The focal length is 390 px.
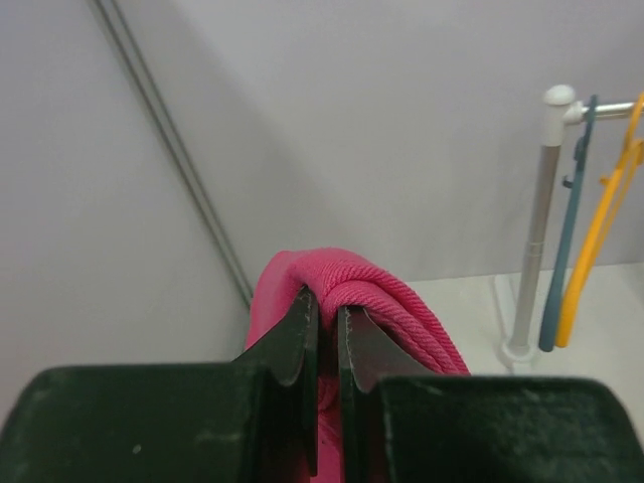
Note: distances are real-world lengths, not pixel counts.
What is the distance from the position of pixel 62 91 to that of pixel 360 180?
1.570 ft

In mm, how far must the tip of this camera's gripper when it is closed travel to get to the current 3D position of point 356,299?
35

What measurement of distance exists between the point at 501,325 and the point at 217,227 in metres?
0.60

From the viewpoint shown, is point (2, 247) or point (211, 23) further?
point (211, 23)

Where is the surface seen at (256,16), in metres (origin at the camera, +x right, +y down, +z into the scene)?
(-0.105, -0.334, 0.578)

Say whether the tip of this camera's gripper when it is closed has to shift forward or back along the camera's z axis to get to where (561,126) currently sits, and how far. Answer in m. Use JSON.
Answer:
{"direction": "forward", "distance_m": 0.272}

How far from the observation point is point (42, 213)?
1.497 feet

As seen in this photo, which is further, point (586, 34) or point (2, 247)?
point (586, 34)

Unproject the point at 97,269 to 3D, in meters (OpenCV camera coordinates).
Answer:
(-0.311, 0.037, 0.527)

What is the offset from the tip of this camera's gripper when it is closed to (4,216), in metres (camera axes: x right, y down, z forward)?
(-0.344, -0.046, 0.264)

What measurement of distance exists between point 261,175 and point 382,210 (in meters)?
0.25

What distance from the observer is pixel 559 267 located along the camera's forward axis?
1.353ft

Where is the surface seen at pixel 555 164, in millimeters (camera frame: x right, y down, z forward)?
(269, -91, 458)

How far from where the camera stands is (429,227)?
31.66 inches

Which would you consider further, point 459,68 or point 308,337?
point 459,68

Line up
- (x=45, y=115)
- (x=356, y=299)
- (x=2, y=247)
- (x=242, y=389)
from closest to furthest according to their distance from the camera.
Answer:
(x=242, y=389) → (x=356, y=299) → (x=2, y=247) → (x=45, y=115)

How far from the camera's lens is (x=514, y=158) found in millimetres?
690

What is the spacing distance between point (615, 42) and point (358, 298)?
0.68 meters

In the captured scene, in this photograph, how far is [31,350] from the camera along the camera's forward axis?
0.43 meters

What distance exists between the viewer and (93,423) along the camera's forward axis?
31 mm

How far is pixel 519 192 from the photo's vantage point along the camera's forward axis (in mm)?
734

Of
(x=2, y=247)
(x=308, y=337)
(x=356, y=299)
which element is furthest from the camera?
(x=2, y=247)

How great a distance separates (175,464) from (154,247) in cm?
67.9

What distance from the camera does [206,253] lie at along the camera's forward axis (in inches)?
31.72

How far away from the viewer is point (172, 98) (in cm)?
67.0

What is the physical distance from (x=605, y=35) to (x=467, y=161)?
10.07 inches

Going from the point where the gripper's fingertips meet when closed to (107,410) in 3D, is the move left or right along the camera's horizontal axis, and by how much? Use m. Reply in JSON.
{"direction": "left", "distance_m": 0.019}
